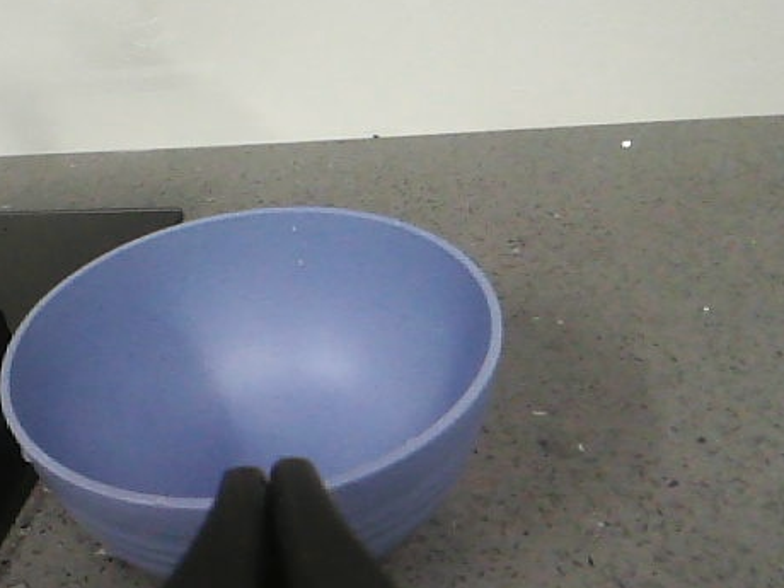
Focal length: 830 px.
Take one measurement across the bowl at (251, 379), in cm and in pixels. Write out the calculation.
Real size ≈ 13.1 cm
Edge pixels: (4, 412), (496, 365)
Size in the image = √((496 - 4)² + (412 - 365)²) = 494 px
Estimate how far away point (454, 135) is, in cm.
51.8
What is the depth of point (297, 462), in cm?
11.4
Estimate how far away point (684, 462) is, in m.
0.277
